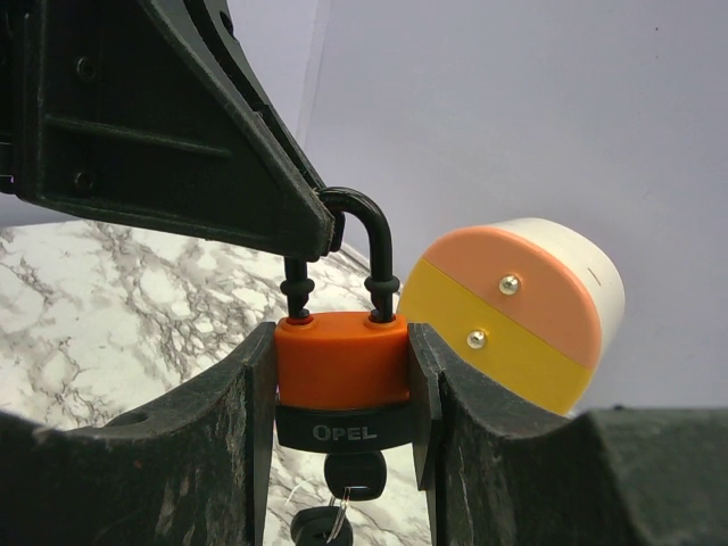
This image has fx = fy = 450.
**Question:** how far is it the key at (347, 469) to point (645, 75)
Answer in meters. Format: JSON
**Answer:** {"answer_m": 0.620}

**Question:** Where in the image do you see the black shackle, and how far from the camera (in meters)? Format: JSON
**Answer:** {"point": [379, 237], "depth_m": 0.131}

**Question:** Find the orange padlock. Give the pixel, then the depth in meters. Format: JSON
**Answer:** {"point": [341, 362], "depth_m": 0.134}

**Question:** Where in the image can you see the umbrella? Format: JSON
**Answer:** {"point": null}

